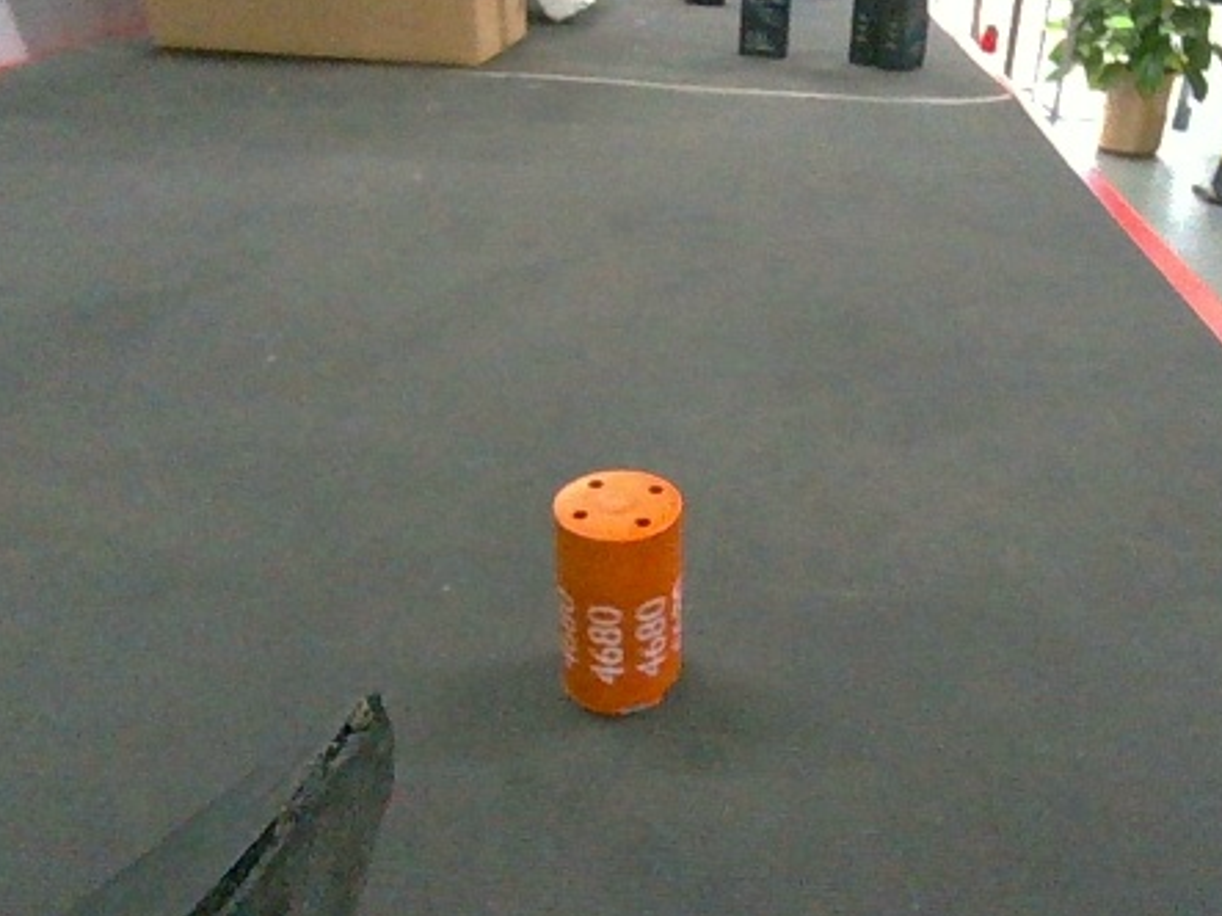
| the orange cap size along longest axis | 9 cm. |
| the orange cap width, estimated | 4 cm. |
| camera range to the orange cap | 37 cm. |
